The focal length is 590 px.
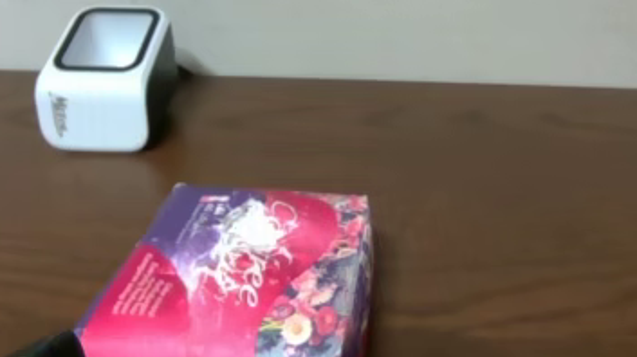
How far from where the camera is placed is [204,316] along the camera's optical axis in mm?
249

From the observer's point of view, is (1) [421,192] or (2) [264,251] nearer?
(2) [264,251]

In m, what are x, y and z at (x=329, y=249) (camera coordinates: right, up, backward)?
(0.006, -0.034, -0.280)

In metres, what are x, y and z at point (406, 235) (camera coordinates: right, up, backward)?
(0.058, -0.037, -0.379)

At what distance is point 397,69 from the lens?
1.913 ft

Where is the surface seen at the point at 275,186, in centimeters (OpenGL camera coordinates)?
(-3.0, -0.6, -43.4)

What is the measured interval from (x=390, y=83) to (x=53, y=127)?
304 millimetres

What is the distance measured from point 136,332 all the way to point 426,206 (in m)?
0.223

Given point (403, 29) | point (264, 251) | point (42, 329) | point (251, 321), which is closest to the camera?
point (251, 321)

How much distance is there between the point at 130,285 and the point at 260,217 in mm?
68

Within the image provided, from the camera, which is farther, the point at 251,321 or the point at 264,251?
the point at 264,251

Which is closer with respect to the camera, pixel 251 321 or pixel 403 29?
pixel 251 321

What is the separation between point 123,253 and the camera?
1.238ft

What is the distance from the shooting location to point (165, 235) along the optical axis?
0.297 meters

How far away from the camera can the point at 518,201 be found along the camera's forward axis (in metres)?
0.405

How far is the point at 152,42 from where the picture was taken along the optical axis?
481 mm

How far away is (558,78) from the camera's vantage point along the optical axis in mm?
568

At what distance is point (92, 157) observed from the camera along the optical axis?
1.571 feet

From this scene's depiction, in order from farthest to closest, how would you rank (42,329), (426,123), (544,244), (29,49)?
(29,49) → (426,123) → (544,244) → (42,329)

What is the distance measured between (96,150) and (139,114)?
2.19 inches

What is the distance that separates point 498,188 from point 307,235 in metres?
0.191

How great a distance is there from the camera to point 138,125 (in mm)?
465

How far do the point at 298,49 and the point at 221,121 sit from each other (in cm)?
11.8
